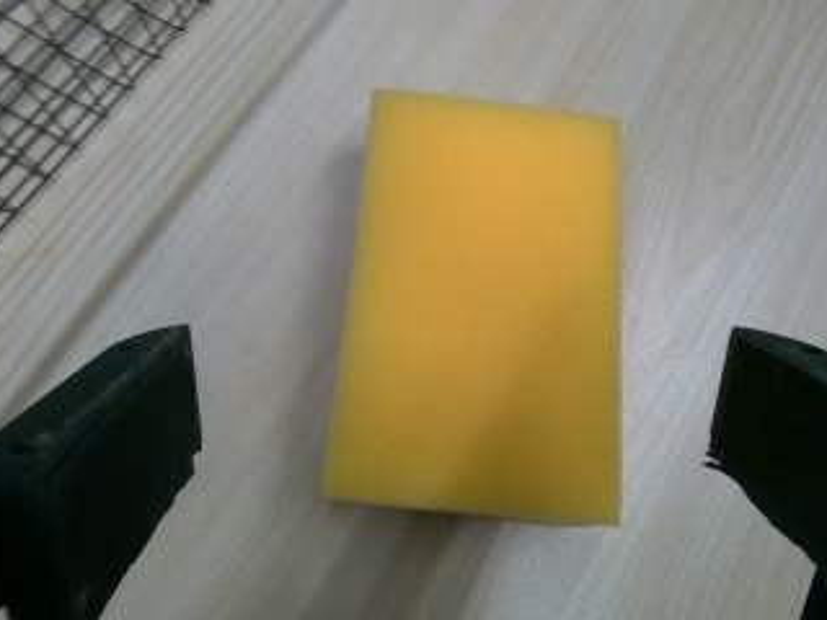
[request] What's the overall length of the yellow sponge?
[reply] about 10.5 centimetres
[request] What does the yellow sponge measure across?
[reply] about 6.7 centimetres
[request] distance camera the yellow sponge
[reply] about 13.0 centimetres
